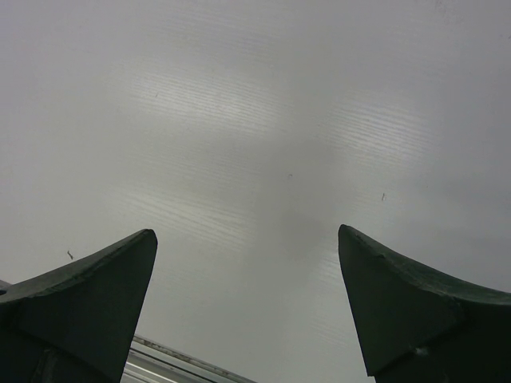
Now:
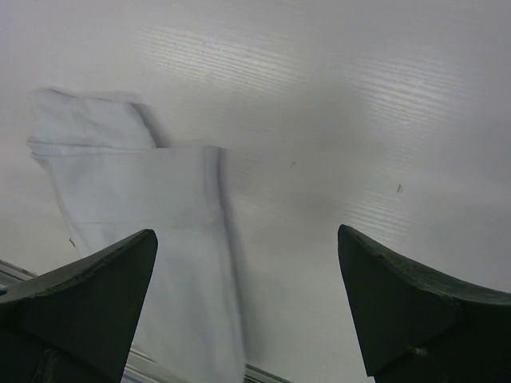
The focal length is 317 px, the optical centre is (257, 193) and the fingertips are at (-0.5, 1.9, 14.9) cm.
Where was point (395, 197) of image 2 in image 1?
[380, 205]
